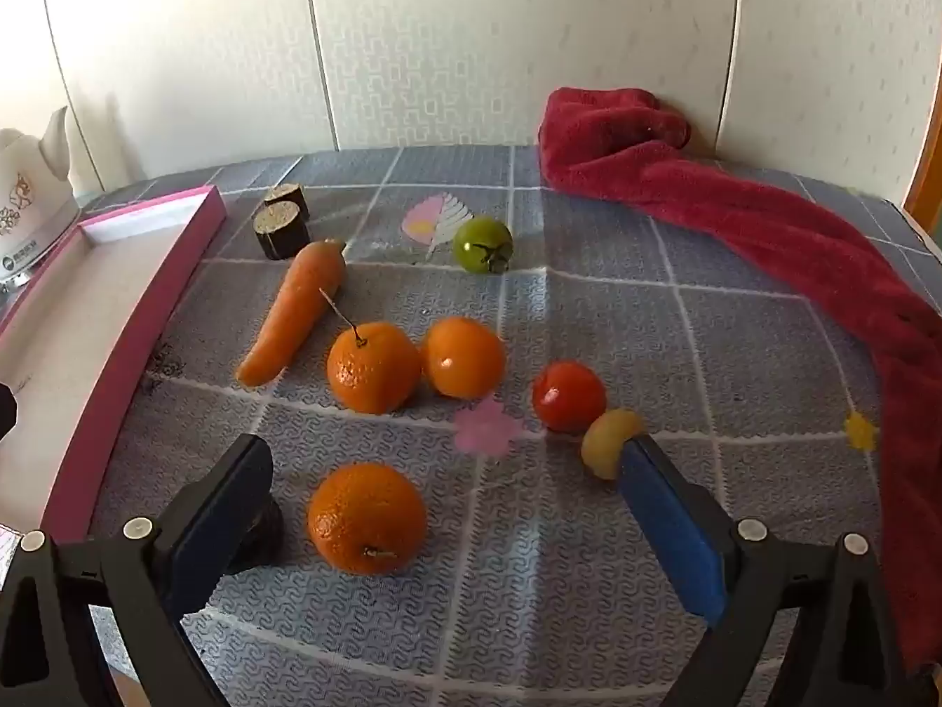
To centre the carrot in the photo, should the camera be panned left or right?
Left
Copying the photo's arrangement of the carrot and the green tomato at (482, 243) onto a shelf, which side would the carrot occupy, left or right?
Left
